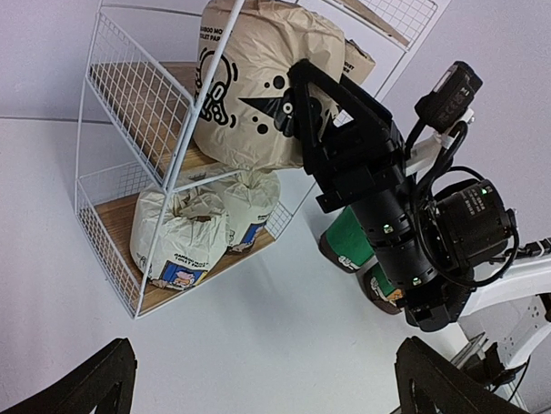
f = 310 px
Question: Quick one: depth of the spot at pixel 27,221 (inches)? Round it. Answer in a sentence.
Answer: The camera is separated from the spot at pixel 27,221 by 14 in.

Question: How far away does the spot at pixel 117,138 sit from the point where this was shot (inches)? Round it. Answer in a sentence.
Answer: The spot at pixel 117,138 has a depth from the camera of 23 in.

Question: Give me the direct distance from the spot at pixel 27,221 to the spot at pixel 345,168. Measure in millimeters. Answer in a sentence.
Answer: The segment joining the spot at pixel 27,221 and the spot at pixel 345,168 has a length of 451 mm.

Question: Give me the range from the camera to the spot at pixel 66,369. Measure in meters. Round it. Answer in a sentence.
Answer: The distance from the camera to the spot at pixel 66,369 is 0.27 m.

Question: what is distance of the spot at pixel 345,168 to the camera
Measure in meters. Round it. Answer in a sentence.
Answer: Looking through the camera, the spot at pixel 345,168 is about 0.22 m away.

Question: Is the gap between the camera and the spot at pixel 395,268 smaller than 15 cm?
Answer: nope

